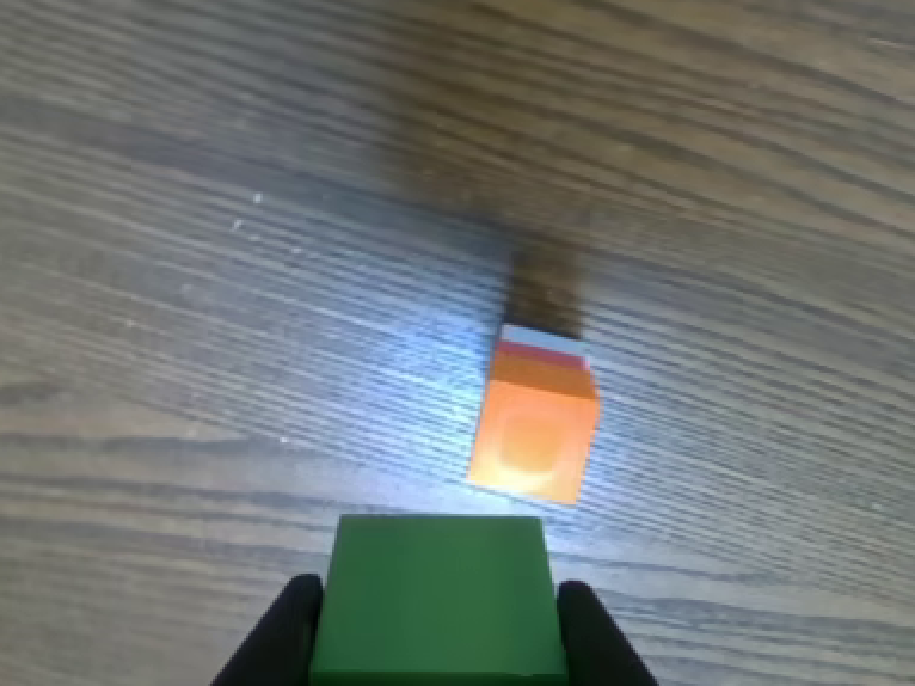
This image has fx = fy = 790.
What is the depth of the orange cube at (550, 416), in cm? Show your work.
Real size ≈ 2.8 cm
Edges: (485, 403), (593, 426)
Apparent size = √((593 − 485)² + (426 − 403)²) = 110 px
Distance = focal length × real size / apparent size = 790 × 2.8 / 110 = 20.1 cm
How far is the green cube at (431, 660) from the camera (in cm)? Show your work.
Real size ≈ 2.5 cm
Edges: (314, 660), (565, 660)
Apparent size = 565 − 314 = 251 px
Distance = focal length × real size / apparent size = 790 × 2.5 / 251 = 7.9 cm
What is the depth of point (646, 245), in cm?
23.8
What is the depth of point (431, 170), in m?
0.238
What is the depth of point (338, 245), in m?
0.247
